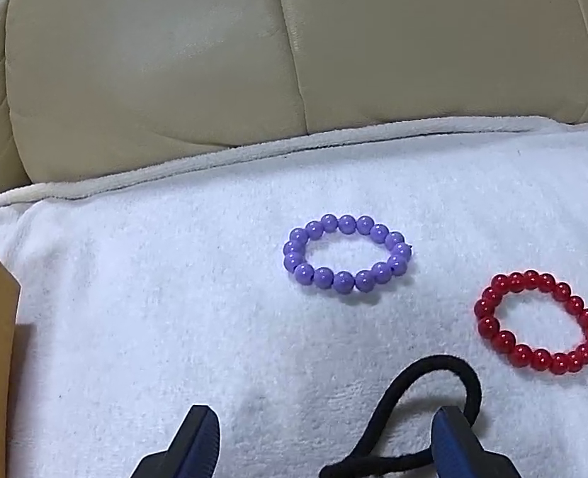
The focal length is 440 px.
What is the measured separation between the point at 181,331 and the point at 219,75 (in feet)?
0.60

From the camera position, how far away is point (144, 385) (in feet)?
0.54

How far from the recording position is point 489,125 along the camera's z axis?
0.31 metres

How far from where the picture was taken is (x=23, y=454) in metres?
0.14

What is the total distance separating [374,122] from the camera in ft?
1.00

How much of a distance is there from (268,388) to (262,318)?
0.115ft

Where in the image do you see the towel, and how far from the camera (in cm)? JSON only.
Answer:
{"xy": [181, 327], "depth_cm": 18.7}

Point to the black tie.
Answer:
(415, 419)

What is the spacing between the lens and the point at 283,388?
0.16 metres

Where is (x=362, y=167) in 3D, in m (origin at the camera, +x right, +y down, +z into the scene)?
(0.043, -0.047, 0.274)

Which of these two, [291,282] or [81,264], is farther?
[81,264]

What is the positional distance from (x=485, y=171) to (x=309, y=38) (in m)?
0.15

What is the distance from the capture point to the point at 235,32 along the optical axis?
10.93 inches

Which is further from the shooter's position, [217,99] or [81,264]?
[217,99]

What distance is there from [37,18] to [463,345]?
1.307ft

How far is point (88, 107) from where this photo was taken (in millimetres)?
295

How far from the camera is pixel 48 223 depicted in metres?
0.27

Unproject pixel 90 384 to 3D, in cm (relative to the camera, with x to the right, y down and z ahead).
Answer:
(-9.1, 6.1, 16.9)

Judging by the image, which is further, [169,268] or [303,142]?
[303,142]
